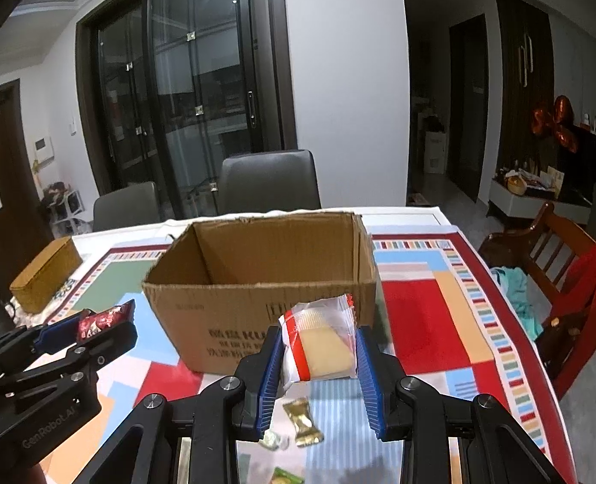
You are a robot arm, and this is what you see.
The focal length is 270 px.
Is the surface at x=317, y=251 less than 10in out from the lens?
No.

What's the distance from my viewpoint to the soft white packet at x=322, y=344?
4.1in from the camera.

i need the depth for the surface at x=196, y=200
Roughly 68.1in from the viewpoint.

